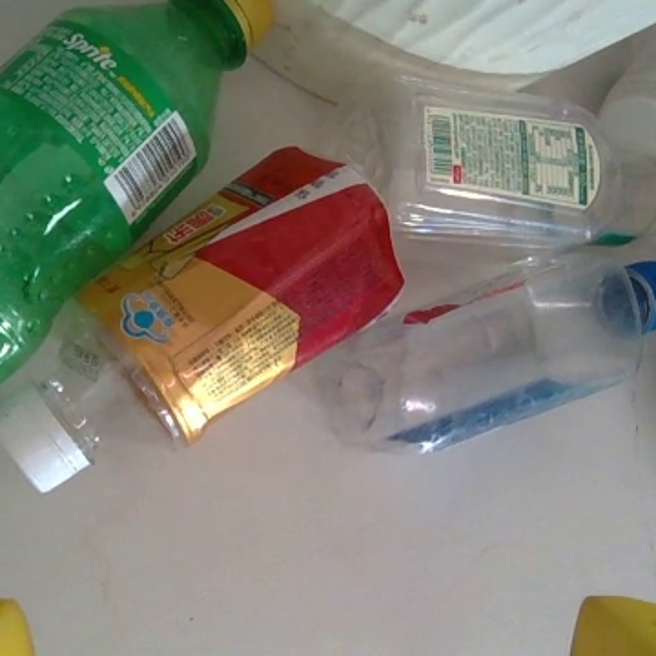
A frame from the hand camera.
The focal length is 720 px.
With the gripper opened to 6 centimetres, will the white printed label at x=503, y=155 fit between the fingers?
yes
